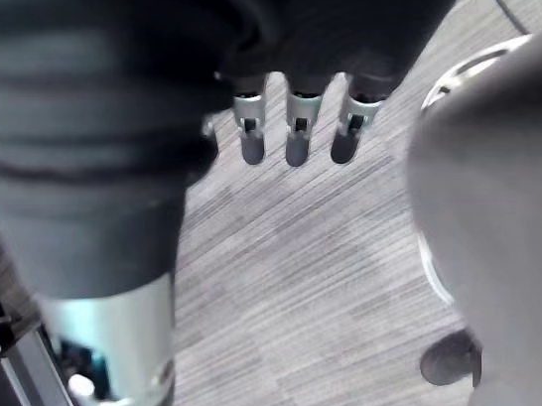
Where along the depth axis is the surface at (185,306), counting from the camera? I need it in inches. About 27.9in from the camera.
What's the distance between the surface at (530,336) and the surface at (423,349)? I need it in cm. It's about 51.1cm.
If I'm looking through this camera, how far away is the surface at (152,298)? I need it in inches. The surface at (152,298) sits about 2.6in away.
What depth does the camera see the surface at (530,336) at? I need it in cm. It's about 9.0cm away.
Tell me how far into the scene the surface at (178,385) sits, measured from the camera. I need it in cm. Approximately 71.3cm.
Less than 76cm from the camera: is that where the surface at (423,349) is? Yes
